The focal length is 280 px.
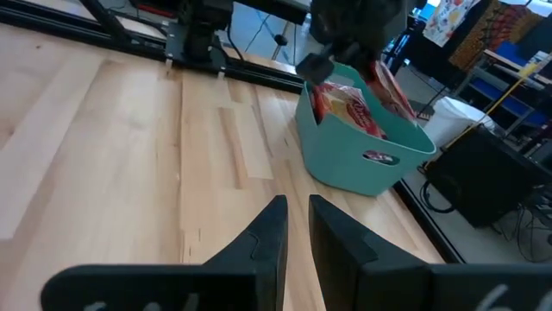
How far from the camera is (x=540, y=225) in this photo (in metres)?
2.299

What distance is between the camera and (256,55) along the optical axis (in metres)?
0.771

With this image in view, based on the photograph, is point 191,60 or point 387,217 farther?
point 191,60

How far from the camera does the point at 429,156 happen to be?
40.9 cm

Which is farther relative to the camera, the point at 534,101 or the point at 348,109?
the point at 534,101

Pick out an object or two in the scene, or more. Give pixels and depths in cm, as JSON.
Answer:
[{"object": "basket", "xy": [362, 164], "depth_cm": 41.1}]

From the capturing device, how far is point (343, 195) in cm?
45.3

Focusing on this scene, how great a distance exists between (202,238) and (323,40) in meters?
0.292

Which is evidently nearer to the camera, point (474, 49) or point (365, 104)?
point (365, 104)

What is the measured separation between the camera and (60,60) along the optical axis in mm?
443

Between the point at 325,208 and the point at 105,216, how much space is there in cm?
26.9

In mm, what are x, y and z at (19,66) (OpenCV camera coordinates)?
(-366, -131, 399)

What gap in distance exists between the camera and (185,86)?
0.524 m

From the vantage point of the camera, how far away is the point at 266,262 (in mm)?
58

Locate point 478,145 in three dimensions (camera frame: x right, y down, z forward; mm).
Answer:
(1528, -85, 2074)

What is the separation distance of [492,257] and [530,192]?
509 mm

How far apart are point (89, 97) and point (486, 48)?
602.0 cm

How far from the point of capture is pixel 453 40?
5.111 metres
